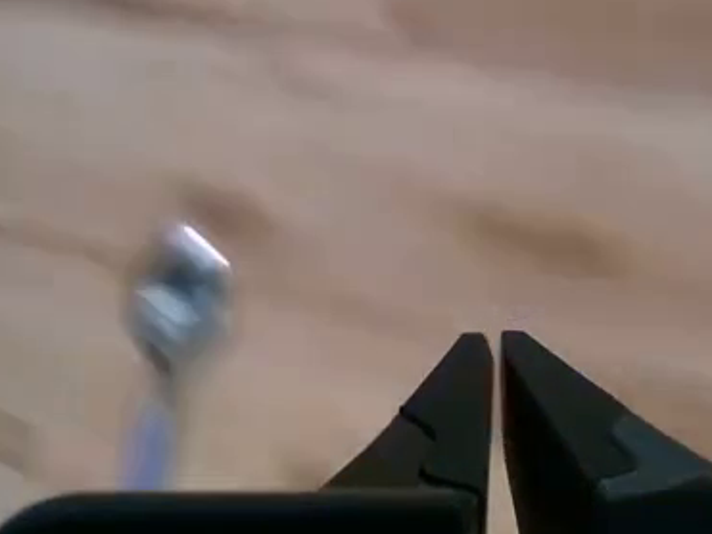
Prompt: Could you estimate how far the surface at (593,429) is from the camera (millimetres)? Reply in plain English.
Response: 67 mm from the camera.

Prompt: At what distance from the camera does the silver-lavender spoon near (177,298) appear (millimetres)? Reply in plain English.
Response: I'd say 276 mm.

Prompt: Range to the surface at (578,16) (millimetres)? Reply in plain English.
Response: 192 mm or so.

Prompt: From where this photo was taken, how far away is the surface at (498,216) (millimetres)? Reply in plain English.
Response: The depth is 215 mm.

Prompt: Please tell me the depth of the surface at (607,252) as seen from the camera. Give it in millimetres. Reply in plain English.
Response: Depth: 203 mm.

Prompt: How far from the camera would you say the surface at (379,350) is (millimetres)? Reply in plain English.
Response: Estimated at 244 mm.

